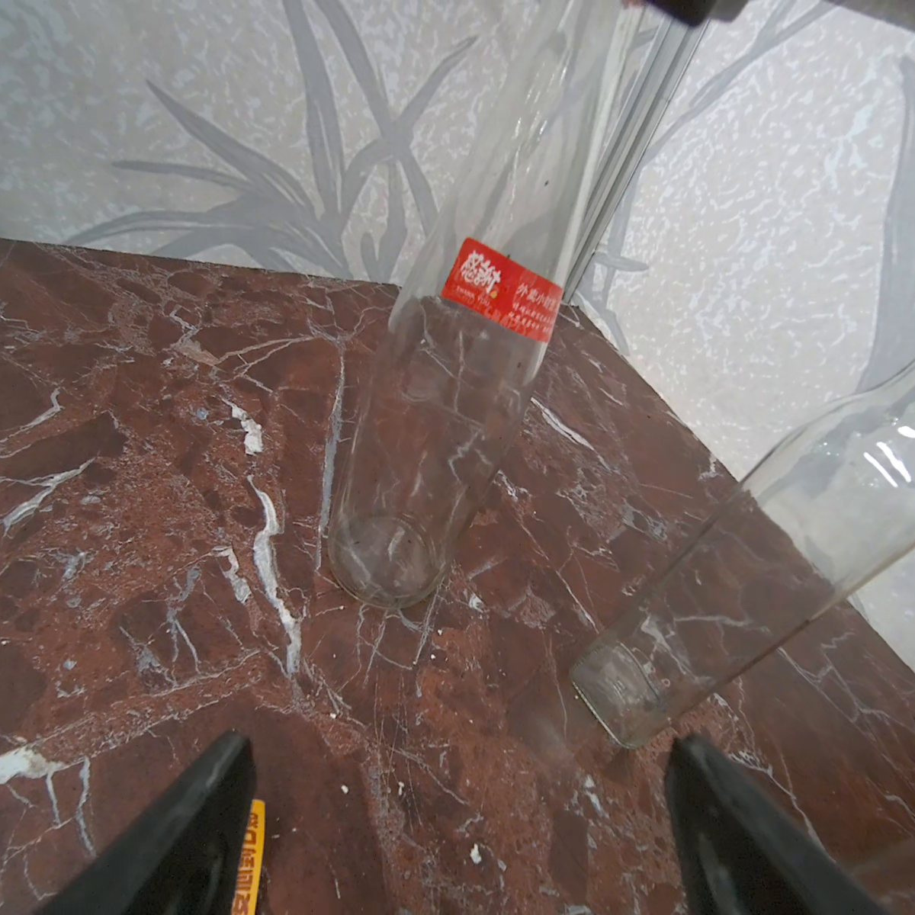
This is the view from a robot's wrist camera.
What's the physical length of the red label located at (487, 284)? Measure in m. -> 0.042 meters.
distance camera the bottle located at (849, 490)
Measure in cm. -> 18.6 centimeters.
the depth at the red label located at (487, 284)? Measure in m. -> 0.181 meters.
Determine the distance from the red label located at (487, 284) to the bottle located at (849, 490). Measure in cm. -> 14.8 centimeters.
